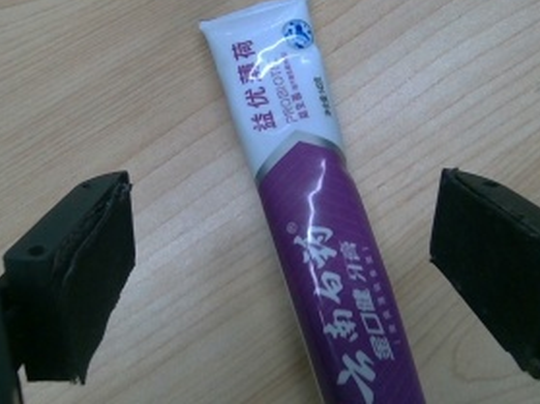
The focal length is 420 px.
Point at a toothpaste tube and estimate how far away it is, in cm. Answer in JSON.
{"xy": [262, 37], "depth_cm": 16.1}
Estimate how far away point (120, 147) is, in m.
0.17
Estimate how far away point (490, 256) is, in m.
0.08
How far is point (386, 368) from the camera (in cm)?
12.4
